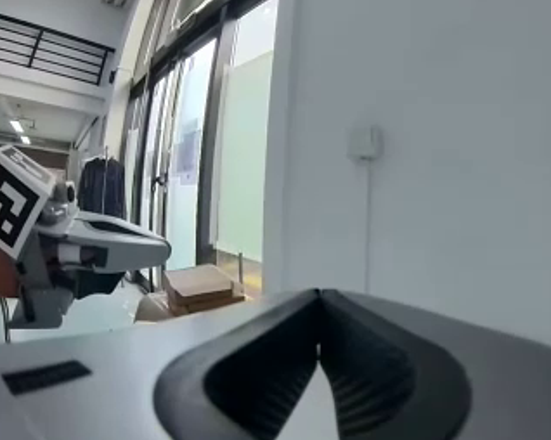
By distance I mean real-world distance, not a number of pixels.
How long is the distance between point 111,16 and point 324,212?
17.762 feet

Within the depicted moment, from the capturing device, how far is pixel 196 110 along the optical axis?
1897 mm

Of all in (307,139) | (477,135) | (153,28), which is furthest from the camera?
(153,28)

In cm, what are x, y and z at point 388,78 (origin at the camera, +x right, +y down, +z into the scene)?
(28.4, -35.2, 55.4)

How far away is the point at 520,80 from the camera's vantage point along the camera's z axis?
0.339 m

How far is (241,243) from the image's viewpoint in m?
1.555

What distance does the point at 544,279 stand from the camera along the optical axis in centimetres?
35.8

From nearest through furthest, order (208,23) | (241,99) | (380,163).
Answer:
(380,163) → (241,99) → (208,23)

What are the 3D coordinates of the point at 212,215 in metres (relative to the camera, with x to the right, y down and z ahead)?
(-0.417, -0.022, 1.757)

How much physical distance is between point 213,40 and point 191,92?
0.467m

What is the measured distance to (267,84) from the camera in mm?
1346

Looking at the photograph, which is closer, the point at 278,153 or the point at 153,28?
the point at 278,153

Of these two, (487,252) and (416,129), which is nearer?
(487,252)

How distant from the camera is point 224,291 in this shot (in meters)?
0.899

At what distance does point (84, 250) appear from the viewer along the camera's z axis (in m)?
0.216

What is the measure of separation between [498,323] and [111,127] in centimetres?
414.4

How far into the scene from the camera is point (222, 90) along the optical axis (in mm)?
1665

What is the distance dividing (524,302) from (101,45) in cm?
563.1

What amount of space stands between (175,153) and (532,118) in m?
2.265

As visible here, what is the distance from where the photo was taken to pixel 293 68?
77.8 cm

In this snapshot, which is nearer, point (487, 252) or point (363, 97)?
point (487, 252)

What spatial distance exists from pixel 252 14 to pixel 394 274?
6.141 ft

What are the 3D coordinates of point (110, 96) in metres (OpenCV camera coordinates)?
(-2.424, -1.612, 3.226)
